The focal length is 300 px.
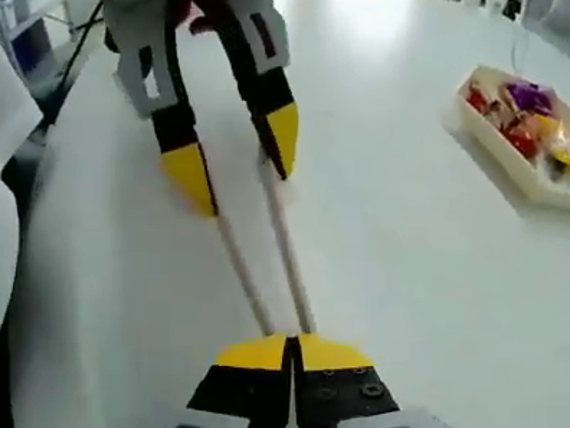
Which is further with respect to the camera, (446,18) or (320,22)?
(446,18)

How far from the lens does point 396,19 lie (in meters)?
0.441

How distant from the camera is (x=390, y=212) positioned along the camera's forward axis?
183 millimetres

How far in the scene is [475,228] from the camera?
173 mm

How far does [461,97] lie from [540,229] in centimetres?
13.0

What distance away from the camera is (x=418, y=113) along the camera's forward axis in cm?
24.9

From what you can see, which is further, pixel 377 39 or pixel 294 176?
pixel 377 39

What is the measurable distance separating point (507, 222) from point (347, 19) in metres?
0.414

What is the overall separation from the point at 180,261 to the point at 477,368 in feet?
0.562

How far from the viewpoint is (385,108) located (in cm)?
25.2

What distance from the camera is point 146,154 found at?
217 mm

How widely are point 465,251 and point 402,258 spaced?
0.146ft

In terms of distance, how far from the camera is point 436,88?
0.282m

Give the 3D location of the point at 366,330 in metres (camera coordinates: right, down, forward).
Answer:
(0.040, 0.058, 0.139)

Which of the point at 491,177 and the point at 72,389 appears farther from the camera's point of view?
the point at 491,177

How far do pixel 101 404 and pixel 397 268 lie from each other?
17.5 cm

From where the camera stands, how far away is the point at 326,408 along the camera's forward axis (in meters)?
0.065

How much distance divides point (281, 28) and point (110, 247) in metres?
0.165

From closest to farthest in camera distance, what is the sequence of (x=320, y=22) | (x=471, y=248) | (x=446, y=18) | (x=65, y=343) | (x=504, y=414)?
1. (x=504, y=414)
2. (x=65, y=343)
3. (x=471, y=248)
4. (x=320, y=22)
5. (x=446, y=18)

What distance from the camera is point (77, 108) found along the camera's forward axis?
269 millimetres

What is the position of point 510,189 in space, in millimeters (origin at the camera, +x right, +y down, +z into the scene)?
(179, -16, 194)

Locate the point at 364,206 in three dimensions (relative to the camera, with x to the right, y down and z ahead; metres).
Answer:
(0.050, -0.004, 0.186)

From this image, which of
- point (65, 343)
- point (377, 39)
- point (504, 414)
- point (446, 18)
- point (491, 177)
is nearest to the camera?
point (504, 414)
